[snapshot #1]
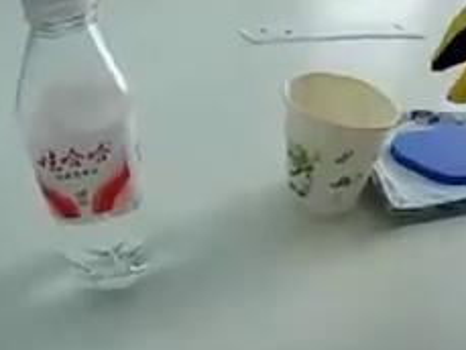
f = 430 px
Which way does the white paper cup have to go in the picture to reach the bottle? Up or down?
up
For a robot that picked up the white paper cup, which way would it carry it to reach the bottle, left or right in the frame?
left
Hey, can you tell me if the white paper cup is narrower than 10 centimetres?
Yes
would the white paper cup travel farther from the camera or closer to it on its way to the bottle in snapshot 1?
closer
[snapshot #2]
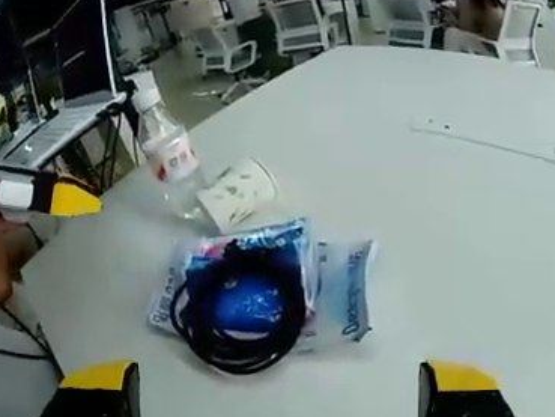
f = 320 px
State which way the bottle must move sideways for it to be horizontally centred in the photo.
right
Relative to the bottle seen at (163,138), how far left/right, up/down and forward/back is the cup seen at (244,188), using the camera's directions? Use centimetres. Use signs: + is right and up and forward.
[+9.3, -5.8, +0.8]
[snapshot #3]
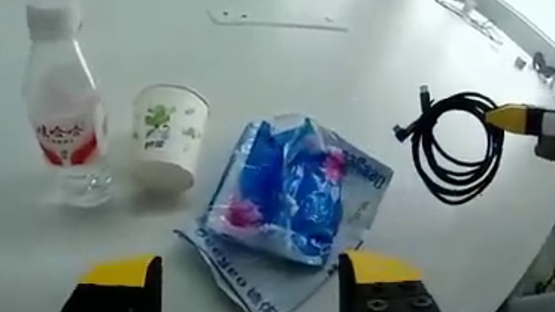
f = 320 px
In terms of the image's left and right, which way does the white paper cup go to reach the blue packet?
right
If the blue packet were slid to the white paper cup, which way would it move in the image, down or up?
up
